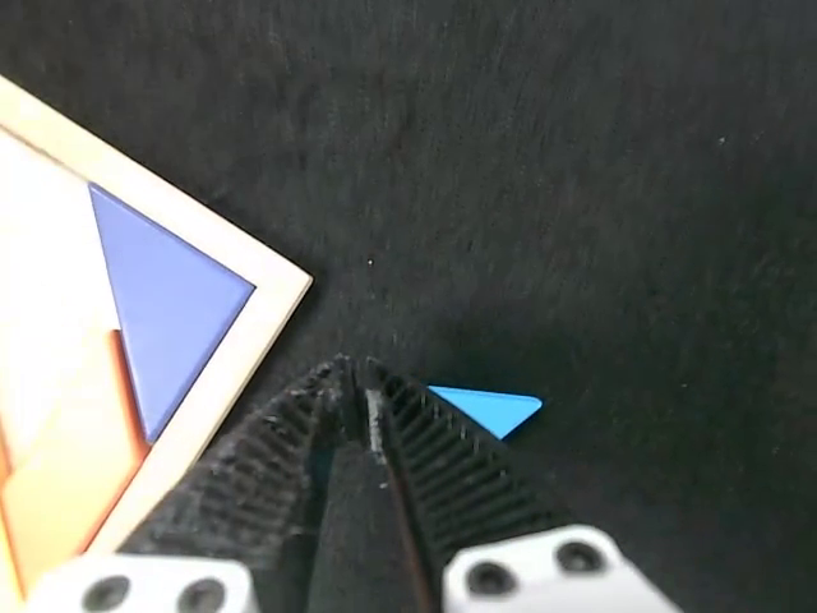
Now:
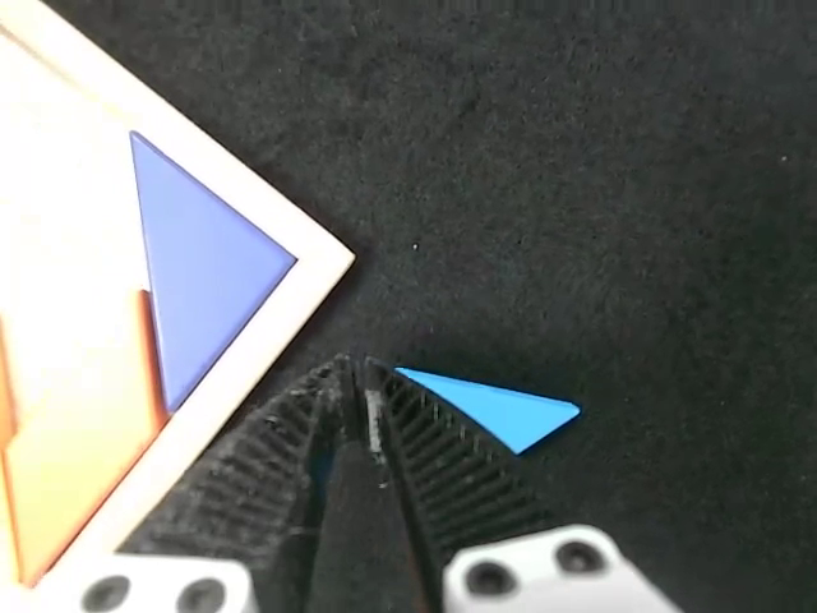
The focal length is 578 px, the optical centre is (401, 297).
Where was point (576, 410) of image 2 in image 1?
[539, 403]
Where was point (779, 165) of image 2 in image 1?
[716, 146]
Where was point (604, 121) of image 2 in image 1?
[537, 124]
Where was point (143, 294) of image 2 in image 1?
[114, 333]
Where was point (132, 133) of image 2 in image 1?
[90, 185]
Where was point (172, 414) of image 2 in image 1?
[152, 444]
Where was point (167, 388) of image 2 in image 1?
[145, 420]
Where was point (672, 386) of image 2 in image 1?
[633, 371]
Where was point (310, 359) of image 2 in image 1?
[280, 380]
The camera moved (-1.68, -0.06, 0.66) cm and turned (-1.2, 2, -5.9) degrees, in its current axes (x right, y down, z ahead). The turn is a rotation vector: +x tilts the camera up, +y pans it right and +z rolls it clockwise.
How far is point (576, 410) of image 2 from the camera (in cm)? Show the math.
Same point in image 1: (539, 403)
Lens distortion: small
Corrected for the turn = (539, 403) rotated by (1.2, -2, 5.9) degrees = (507, 402)
Shift in x = 507 - 576 = -69 px
Pixels from centre = 507 - 401 = 106 px
Depth = (focal length * move right - pixels from centre * move ahead) / shift = (578 * (-1.68) - 106 * 0.66) / (-69) = (-971.04 - 69.96) / (-69) = -1041 / (-69) = 15.1 cm
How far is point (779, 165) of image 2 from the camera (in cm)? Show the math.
Same point in image 1: (716, 146)
Lens distortion: small
Corrected for the turn = (716, 146) rotated by (1.2, -2, 5.9) degrees = (706, 168)
Shift in x = 706 - 779 = -73 px
Pixels from centre = 706 - 401 = 305 px
Depth = (focal length * move right - pixels from centre * move ahead) / shift = (578 * (-1.68) - 305 * 0.66) / (-73) = (-971.04 - 201.3) / (-73) = -1172.34 / (-73) = 16.1 cm
